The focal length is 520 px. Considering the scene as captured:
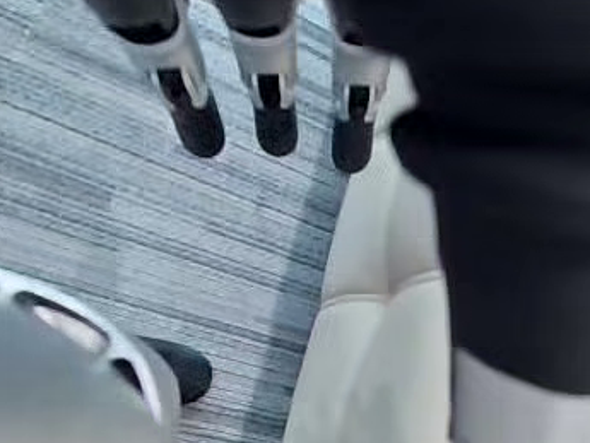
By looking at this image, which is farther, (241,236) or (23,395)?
(241,236)

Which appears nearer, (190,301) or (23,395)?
(23,395)

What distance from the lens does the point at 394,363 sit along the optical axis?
364 mm

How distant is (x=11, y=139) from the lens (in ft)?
1.90

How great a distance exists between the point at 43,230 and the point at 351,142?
0.47 m

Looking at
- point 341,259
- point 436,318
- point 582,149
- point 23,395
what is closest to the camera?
point 582,149

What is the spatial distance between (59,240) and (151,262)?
0.09m

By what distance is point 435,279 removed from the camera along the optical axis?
364mm

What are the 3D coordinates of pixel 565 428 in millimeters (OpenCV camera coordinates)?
(31, 24, 55)

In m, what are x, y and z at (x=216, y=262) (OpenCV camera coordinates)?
(-0.090, 0.049, 0.610)

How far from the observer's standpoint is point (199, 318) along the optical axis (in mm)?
584

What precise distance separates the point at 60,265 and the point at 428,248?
14.96 inches

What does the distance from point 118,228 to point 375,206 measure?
278 millimetres

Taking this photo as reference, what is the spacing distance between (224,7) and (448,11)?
9.4cm

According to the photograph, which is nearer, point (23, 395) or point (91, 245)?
point (23, 395)

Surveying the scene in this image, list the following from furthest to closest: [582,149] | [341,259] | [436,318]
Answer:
[341,259] > [436,318] > [582,149]

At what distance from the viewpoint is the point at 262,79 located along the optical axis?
0.538 ft

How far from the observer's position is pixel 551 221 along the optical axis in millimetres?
49

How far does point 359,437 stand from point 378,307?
0.362 ft

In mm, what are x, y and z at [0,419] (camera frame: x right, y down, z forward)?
(-68, 46, 124)

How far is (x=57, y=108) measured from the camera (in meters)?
0.60

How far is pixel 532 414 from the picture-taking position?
5.7 cm

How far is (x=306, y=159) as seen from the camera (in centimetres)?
68.6
